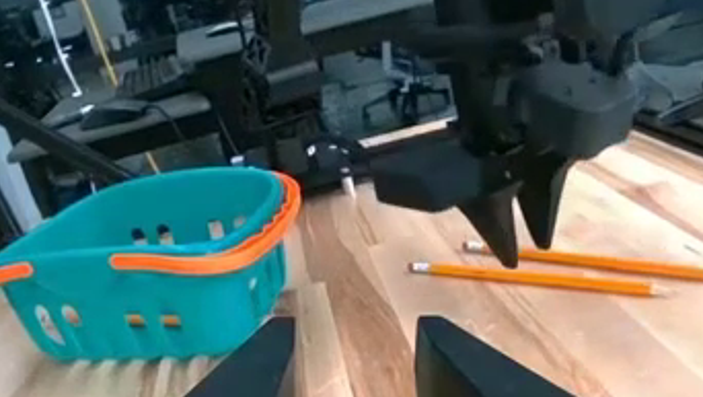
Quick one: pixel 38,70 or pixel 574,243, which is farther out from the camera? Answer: Pixel 38,70.
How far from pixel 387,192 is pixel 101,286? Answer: 21 centimetres.
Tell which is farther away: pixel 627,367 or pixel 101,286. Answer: Pixel 101,286.
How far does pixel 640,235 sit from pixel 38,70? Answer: 342 centimetres.
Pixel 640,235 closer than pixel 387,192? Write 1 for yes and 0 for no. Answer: 0
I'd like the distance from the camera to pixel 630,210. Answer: 58 centimetres.
